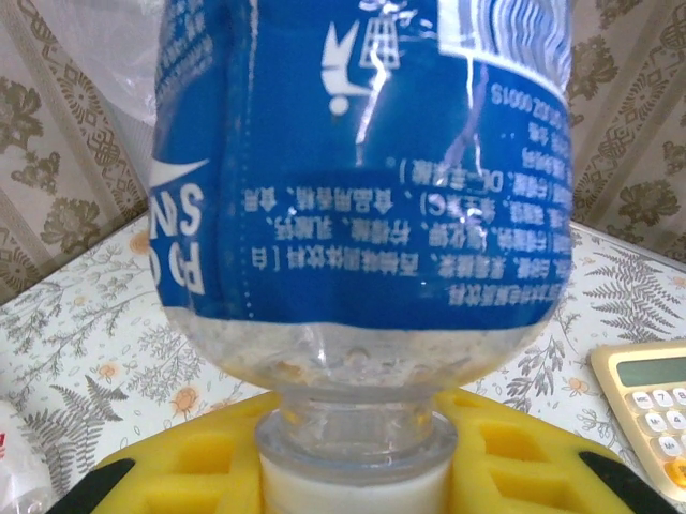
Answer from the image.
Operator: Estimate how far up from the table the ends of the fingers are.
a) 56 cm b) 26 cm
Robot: b) 26 cm
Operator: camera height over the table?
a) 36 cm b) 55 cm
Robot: a) 36 cm
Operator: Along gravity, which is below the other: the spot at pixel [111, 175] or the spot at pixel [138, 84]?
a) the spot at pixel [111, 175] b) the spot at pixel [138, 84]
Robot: a) the spot at pixel [111, 175]
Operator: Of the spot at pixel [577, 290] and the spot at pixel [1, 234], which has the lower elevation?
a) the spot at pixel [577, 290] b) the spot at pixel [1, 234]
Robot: a) the spot at pixel [577, 290]
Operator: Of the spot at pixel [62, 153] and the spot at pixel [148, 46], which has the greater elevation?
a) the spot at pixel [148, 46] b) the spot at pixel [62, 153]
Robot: a) the spot at pixel [148, 46]
